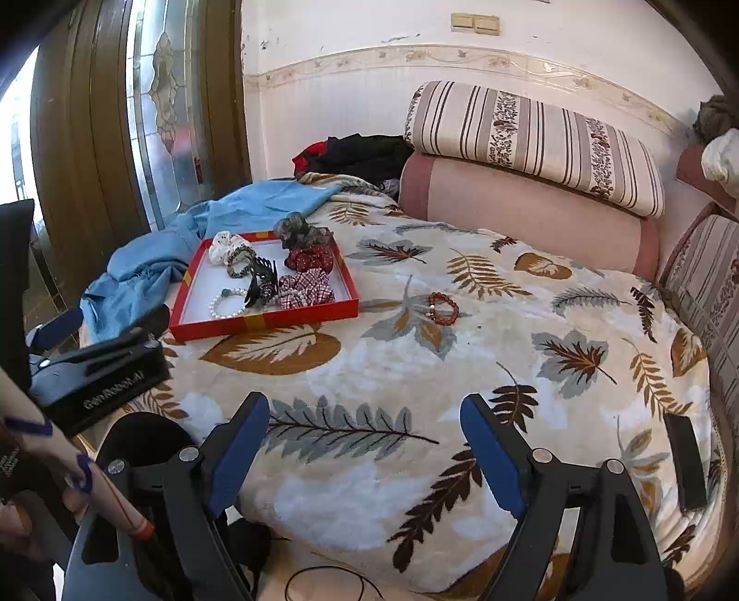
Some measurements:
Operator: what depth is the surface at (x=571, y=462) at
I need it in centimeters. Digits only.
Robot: 20.3
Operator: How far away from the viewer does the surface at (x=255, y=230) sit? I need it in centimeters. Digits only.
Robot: 60.0
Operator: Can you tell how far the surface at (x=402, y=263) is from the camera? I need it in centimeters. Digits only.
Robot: 49.5
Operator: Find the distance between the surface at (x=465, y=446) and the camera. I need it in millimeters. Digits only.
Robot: 233
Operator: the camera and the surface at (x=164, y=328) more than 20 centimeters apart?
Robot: no
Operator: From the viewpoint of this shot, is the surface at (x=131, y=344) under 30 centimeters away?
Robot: yes
